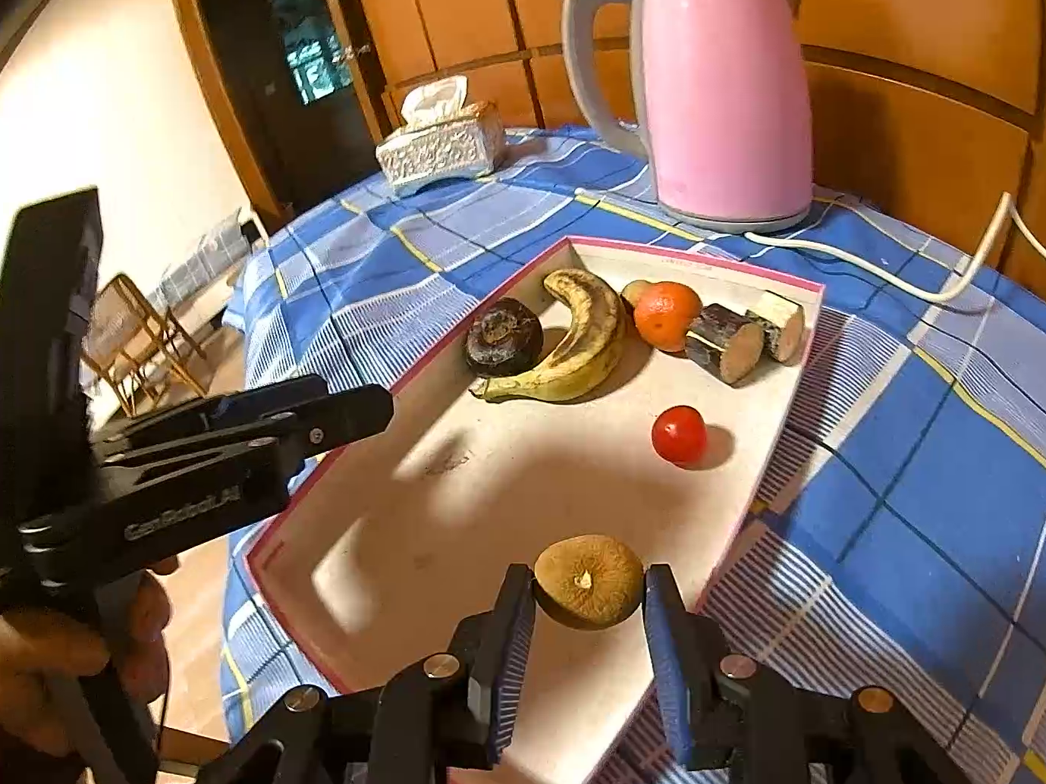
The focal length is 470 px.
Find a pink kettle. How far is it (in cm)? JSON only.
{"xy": [721, 133], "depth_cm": 27.4}
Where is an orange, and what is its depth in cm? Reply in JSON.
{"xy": [667, 308], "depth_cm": 23.3}
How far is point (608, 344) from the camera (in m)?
0.237
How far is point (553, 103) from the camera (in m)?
0.635
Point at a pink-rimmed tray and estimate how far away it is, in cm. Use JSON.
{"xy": [397, 540], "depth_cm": 20.8}
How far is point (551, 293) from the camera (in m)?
0.308
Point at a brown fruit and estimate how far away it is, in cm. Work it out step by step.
Location: (587, 578)
Endpoints: (587, 534), (590, 629)
Size in pixels = sqrt((590 - 587)**2 + (629 - 534)**2) = 95 px
True size ~ 2.4 cm
Depth = focal length * true size / size in pixels = 470 * 2.4 / 95 = 11.9 cm
